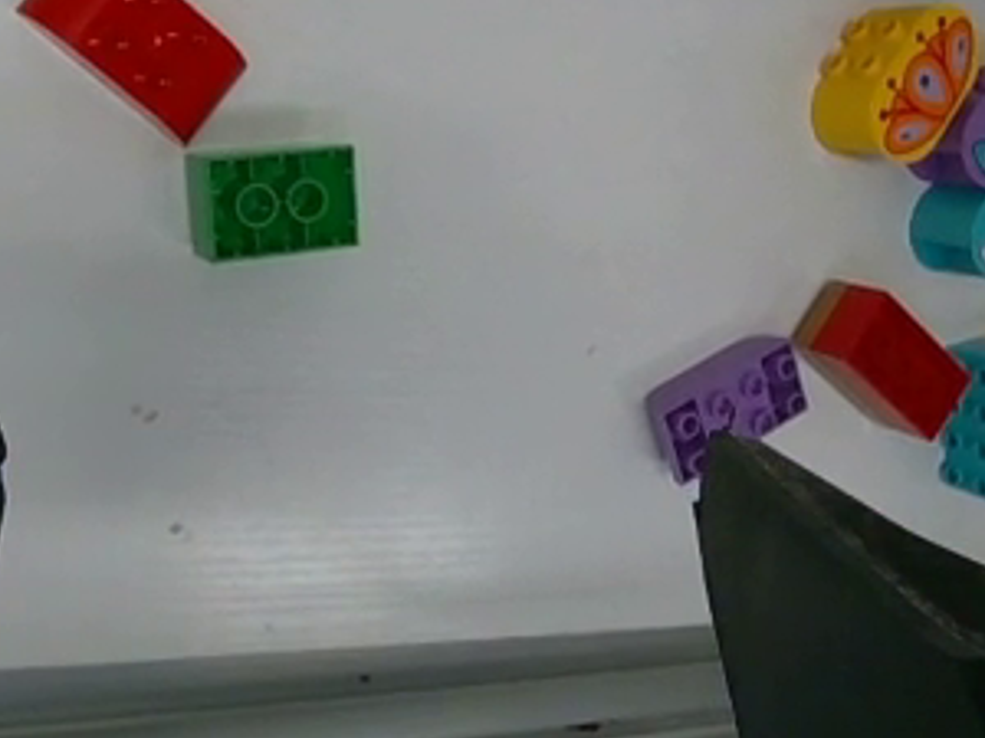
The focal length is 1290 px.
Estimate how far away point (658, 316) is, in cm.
48.0
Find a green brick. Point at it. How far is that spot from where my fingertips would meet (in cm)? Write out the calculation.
Where the fingertips would meet: at (341, 454), depth ≈ 14.9 cm
Green brick: at (257, 201), depth ≈ 38.8 cm
Ahead = object depth - fingertip depth = 38.8 - 14.9 = 23.9 cm
Right of the fingertips ≈ -3.5 cm
Down from the fingertips ≈ -4.9 cm
Total distance = √(ahead² + right² + down²) = √(23.9² + (-3.5)² + (-4.9)²) = 24.6 cm
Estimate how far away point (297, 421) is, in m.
0.425
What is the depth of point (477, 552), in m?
0.464
